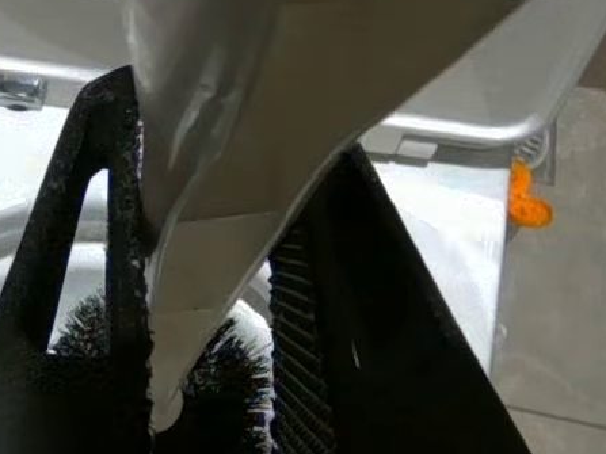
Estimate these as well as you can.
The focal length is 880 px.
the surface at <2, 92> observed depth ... 466 mm
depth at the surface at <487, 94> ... 445 mm
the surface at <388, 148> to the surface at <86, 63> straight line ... 168 mm
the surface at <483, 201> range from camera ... 506 mm
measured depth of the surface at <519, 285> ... 957 mm
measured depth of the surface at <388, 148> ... 486 mm
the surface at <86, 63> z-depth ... 438 mm
